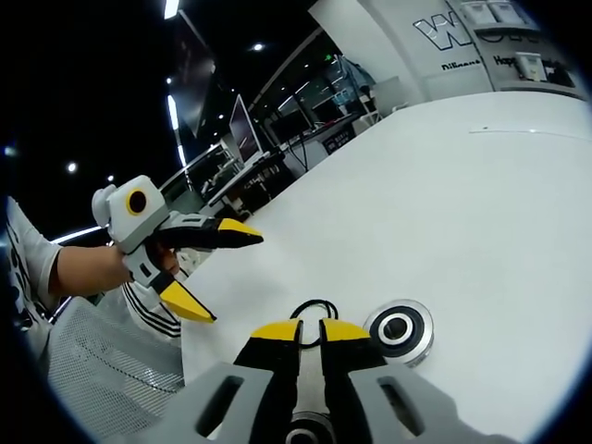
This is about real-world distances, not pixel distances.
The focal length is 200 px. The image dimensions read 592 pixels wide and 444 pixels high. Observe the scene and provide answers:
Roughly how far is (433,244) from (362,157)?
33.8cm

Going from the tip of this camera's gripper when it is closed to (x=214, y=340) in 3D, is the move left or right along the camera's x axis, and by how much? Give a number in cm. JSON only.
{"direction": "left", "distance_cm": 10.9}

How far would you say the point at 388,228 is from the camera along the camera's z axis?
184 millimetres

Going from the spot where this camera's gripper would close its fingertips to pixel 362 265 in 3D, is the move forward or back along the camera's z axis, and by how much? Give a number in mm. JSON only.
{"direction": "forward", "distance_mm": 41}

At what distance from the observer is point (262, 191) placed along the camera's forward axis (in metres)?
3.294

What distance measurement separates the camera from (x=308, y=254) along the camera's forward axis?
8.99 inches

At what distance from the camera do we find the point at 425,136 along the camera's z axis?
0.327m

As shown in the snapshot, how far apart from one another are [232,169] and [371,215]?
3.979m

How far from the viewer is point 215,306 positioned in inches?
9.63

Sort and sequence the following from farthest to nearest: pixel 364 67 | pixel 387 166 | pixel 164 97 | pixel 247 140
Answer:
pixel 164 97
pixel 364 67
pixel 247 140
pixel 387 166

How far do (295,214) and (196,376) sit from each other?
30.3 centimetres

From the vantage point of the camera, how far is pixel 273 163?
0.699m

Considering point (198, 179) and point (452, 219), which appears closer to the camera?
point (452, 219)

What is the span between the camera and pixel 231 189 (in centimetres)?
59.7

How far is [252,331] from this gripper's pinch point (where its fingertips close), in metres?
0.081

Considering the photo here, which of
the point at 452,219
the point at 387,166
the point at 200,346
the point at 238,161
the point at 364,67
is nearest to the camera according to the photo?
the point at 452,219

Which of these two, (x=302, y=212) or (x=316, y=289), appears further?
(x=302, y=212)

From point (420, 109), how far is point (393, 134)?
1.099 ft

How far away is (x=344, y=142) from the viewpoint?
79.08 inches

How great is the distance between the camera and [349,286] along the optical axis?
155 mm

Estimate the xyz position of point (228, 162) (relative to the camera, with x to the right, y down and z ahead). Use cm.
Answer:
(-153.2, -134.1, 361.6)

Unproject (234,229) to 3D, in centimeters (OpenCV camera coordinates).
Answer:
(-7.0, 0.1, 18.8)

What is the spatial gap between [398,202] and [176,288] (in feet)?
0.789

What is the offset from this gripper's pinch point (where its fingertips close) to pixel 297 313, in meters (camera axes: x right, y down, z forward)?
(-0.010, 0.012, 0.035)

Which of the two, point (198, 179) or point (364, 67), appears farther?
point (198, 179)

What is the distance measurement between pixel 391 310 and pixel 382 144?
0.438m

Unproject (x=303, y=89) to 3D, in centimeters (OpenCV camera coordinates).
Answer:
(-1.4, -286.3, 330.3)
